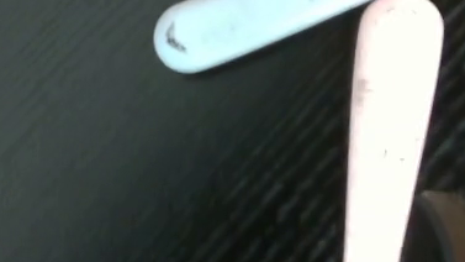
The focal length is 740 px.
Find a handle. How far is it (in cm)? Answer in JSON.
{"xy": [401, 30], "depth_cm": 22.0}
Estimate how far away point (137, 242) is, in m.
0.233
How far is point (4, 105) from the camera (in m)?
0.251
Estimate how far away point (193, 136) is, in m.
0.235
